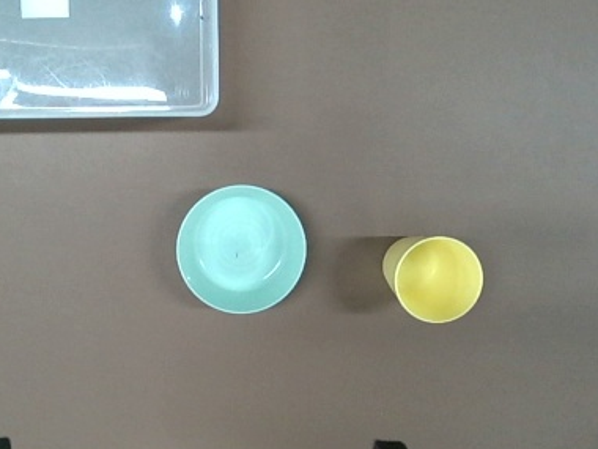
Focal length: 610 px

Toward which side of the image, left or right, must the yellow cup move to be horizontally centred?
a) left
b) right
a)

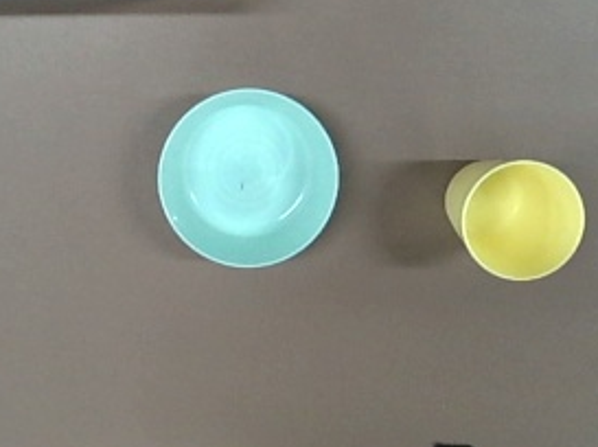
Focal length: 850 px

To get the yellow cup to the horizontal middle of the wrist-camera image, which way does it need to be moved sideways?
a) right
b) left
b)

